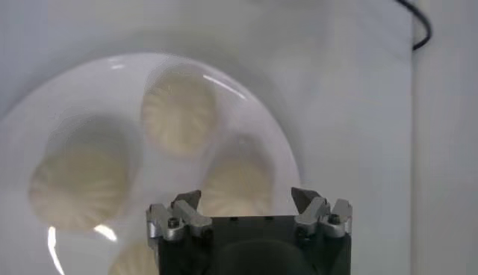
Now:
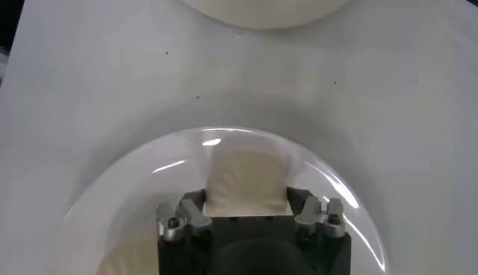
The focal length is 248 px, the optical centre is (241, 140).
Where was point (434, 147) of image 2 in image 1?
[346, 85]
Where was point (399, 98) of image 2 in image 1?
[319, 43]
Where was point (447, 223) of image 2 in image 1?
[354, 147]
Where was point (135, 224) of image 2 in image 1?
[74, 138]
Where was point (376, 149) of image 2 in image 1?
[299, 84]
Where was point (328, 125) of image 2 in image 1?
[259, 61]
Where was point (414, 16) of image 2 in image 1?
out of view
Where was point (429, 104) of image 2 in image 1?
[343, 50]
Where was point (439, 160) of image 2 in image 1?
[350, 96]
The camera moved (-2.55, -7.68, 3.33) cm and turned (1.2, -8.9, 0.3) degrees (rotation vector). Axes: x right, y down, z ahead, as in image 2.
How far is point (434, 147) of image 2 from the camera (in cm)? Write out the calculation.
Match in image 1: (346, 85)
Lens distortion: small
Corrected for the turn = (346, 85) rotated by (-1.2, 8.9, -0.3) degrees = (394, 85)
Shift in y = 85 - 147 = -62 px
Pixels from centre = 85 - 140 = -55 px
Depth = (focal length * move down - pixels from centre * move ahead) / shift = (248 * (-7.68) - (-55) * 3.33) / (-62) = (-1904.64 - (-183.15)) / (-62) = -1721.49 / (-62) = 27.8 cm
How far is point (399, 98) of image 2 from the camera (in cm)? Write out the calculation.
Match in image 1: (319, 43)
Lens distortion: small
Corrected for the turn = (319, 43) rotated by (-1.2, 8.9, -0.3) degrees = (362, 42)
Shift in y = 42 - 98 = -56 px
Pixels from centre = 42 - 140 = -98 px
Depth = (focal length * move down - pixels from centre * move ahead) / shift = (248 * (-7.68) - (-98) * 3.33) / (-56) = (-1904.64 - (-326.34)) / (-56) = -1578.3 / (-56) = 28.2 cm
